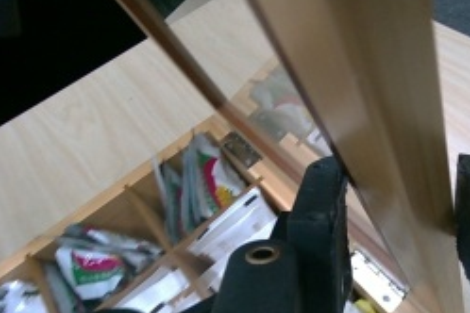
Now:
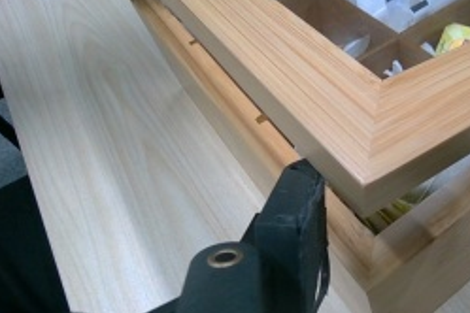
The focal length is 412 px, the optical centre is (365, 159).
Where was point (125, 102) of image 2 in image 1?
out of view
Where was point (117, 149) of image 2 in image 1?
out of view
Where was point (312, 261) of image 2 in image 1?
on the gripper
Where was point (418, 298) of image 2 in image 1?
out of view
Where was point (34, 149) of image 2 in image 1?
out of view
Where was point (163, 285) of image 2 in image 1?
out of view
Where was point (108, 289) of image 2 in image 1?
out of view
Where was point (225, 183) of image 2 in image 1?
out of view
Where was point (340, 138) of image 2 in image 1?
out of view
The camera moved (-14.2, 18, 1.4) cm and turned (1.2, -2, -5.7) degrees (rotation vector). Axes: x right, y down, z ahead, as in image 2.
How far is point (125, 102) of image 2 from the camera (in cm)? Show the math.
Same point in image 1: out of view, so can't triangulate
Depth ≈ 28.9 cm
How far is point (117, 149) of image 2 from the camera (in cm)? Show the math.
Same point in image 1: out of view, so can't triangulate
Depth ≈ 26.2 cm
